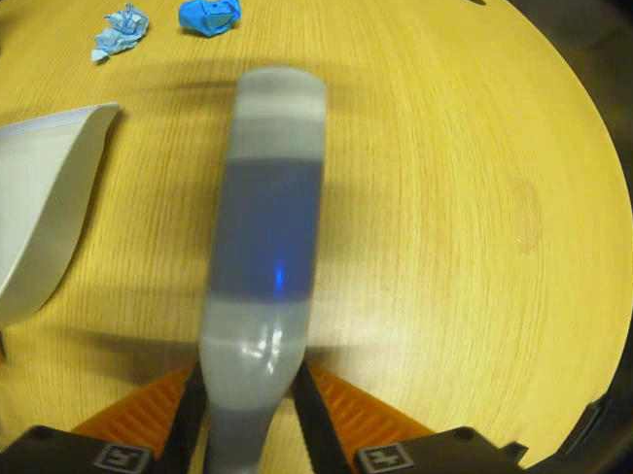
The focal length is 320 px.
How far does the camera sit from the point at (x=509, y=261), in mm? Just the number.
169
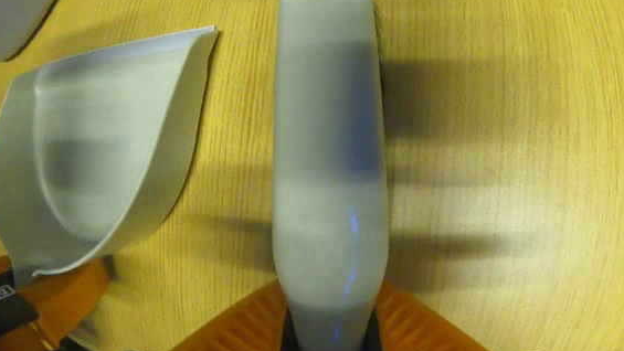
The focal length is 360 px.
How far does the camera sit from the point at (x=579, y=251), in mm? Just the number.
135
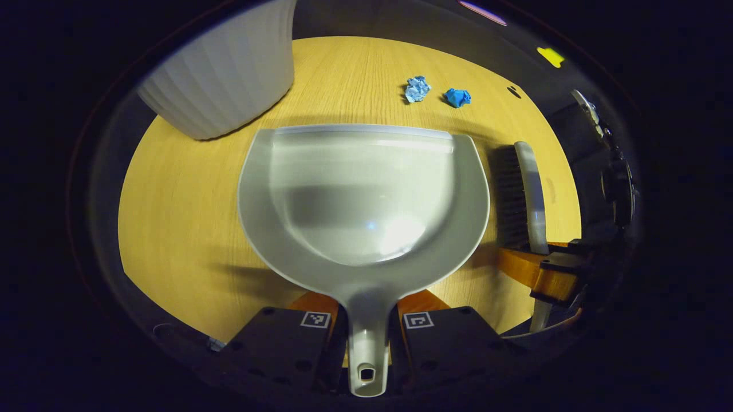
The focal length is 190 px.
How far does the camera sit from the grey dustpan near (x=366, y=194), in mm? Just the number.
159
